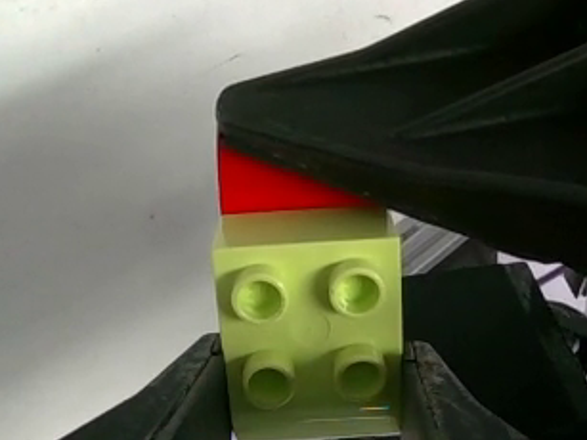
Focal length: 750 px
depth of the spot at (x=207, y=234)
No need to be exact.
approximately 40 centimeters

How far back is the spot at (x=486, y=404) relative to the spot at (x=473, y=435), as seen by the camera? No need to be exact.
approximately 8 centimeters

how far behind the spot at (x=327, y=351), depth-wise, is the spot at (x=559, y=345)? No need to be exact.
approximately 5 centimeters

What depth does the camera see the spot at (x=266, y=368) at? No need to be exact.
approximately 13 centimeters

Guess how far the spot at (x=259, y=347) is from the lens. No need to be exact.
approximately 13 centimeters

